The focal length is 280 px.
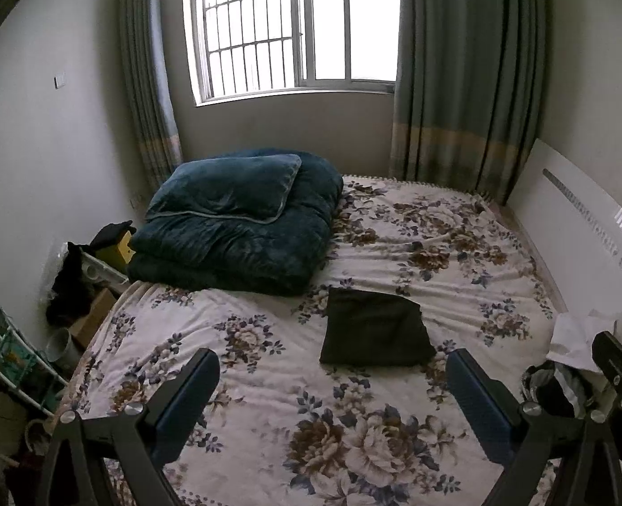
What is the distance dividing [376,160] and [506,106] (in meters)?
0.973

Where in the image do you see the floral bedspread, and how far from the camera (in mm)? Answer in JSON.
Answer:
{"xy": [285, 396], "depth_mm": 686}

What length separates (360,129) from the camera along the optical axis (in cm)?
165.6

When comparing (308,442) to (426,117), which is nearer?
(308,442)

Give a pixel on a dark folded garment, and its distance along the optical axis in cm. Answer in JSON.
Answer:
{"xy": [375, 334], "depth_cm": 79.4}

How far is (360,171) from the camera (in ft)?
6.068

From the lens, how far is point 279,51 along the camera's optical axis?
161.2cm

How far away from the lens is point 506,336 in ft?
2.436

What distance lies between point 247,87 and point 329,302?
6.037 feet

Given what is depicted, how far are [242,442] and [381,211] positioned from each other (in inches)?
44.89

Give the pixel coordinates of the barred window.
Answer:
(294, 32)

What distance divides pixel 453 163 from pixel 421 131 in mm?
300

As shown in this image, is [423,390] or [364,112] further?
[364,112]

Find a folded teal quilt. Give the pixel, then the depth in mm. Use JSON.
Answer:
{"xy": [240, 225], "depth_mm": 1038}

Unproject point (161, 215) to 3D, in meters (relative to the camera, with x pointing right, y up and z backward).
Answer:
(-0.692, 0.178, -1.129)

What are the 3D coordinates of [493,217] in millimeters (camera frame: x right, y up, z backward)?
(984, 210, -1243)

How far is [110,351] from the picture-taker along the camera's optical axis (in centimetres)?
80.3

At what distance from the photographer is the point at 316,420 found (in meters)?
0.629

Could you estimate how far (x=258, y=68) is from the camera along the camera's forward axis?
1726 millimetres

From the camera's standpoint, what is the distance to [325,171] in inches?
50.47

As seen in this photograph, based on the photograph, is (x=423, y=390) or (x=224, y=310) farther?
(x=224, y=310)
